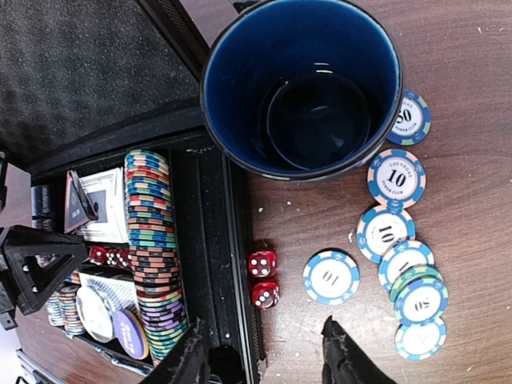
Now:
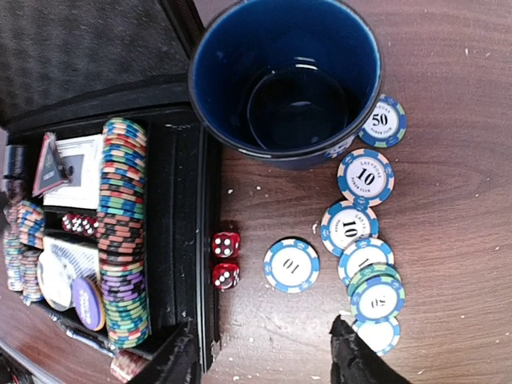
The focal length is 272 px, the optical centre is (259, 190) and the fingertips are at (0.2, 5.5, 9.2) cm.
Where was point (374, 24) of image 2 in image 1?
[381, 16]
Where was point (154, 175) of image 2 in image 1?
[181, 202]
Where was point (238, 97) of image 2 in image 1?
[254, 114]
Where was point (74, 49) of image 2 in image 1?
[82, 87]
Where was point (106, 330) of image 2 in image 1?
[150, 358]
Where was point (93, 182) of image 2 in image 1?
[117, 216]
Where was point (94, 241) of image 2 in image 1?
[130, 273]
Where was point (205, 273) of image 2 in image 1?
[244, 293]
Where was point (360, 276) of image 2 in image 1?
[401, 280]
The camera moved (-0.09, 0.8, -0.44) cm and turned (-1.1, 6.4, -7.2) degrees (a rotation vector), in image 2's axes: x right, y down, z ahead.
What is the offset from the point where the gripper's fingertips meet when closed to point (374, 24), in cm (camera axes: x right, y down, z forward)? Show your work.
Same point in image 1: (381, 16)
Lens distortion: too large to triangulate
Depth ~ 17.8 cm
Right of the camera ~ 9.2 cm
Down from the camera ~ -13.4 cm
Offset = (right, down, depth) - fingertips = (9.2, -13.4, 17.8) - (0.2, 5.5, 9.2) = (9.0, -18.9, 8.6) cm
Between the fingers? no
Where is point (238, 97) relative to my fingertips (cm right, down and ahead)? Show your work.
Same point in image 1: (254, 114)
Lens distortion: small
Without the rotation = (254, 114) rotated by (1.1, -6.4, 7.2) degrees = (233, 106)
Shift in y = 106 - 97 = 9 px, too small to triangulate
Depth ~ 16.7 cm
Right of the camera ~ -1.4 cm
Down from the camera ~ -6.0 cm
Offset = (right, down, depth) - fingertips = (-1.4, -6.0, 16.7) - (0.2, 5.5, 9.2) = (-1.6, -11.5, 7.5) cm
Between the fingers? no
